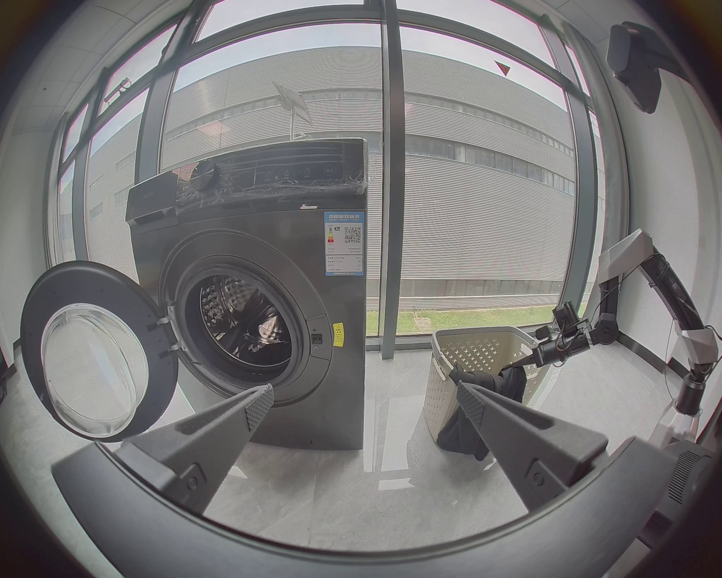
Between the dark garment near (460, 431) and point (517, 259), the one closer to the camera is the dark garment near (460, 431).
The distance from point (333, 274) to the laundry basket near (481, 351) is 26.5in.
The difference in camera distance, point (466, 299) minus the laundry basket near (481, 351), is 16.4in.
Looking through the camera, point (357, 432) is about 20.0in away.
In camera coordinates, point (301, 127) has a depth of 30.6in.
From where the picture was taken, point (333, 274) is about 13.6in away.
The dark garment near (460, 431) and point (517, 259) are 43.0in apart.
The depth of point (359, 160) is 11.1in.
